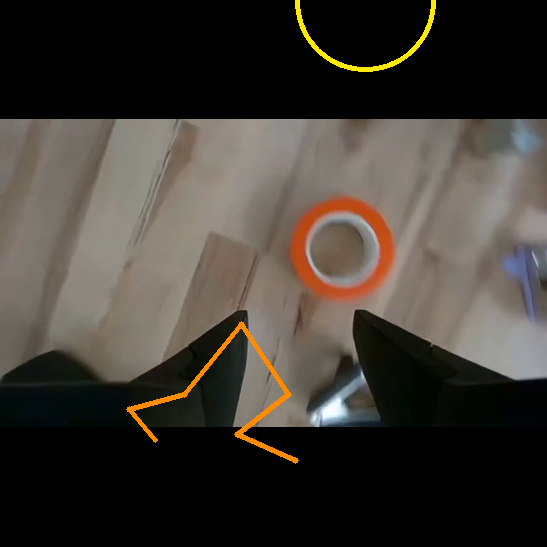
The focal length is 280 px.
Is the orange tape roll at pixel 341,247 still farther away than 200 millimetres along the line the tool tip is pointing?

nope

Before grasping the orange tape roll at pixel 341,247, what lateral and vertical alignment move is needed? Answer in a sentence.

Translate 33 millimetres to the right and 5 millimetres up.

